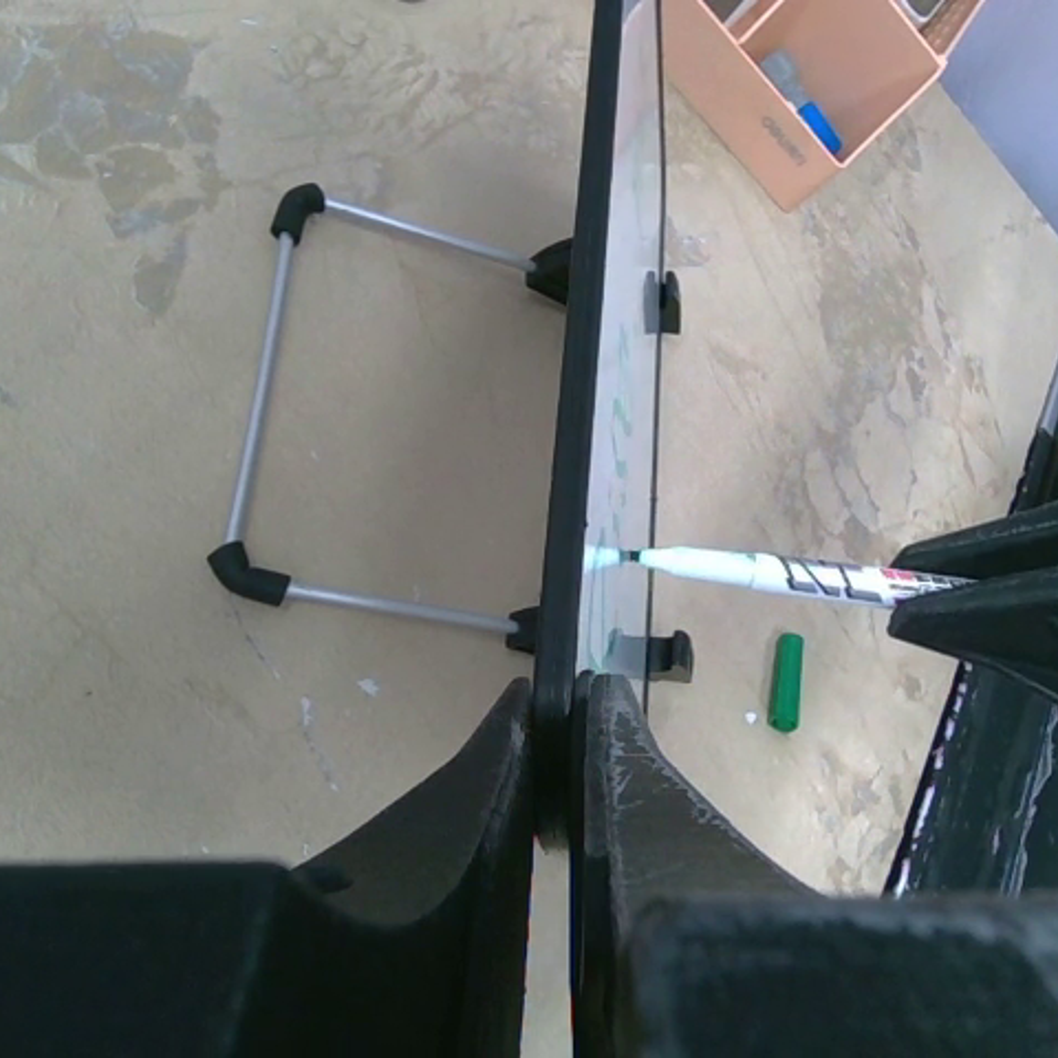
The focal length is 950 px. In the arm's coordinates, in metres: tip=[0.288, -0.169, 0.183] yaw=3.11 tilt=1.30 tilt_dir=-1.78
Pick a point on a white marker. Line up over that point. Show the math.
White marker: at (807, 578)
Spot straight below the gripper: (292, 821)
Error right in the image: about 0.085 m
Error up in the image: about 0.051 m
Image right, in the arm's axes = (cos(yaw), sin(yaw)) = (cos(3.11), sin(3.11)) = (-1.000, 0.032)
Image up, in the arm's axes = (-sin(yaw), cos(yaw)) = (-0.032, -1.000)
Move = error right * image right + error up * image up = 0.085 * (-1.000, 0.032) + 0.051 * (-0.032, -1.000) = (-0.087, -0.048) m
Target = tip + move = (0.288, -0.169) + (-0.087, -0.048) = (0.201, -0.217) m
Distance to move = sqrt((-0.087)^2 + (-0.048)^2) = 0.099 m
Lined up already (within 0.02 m)? 0.099 >= 0.02, so no
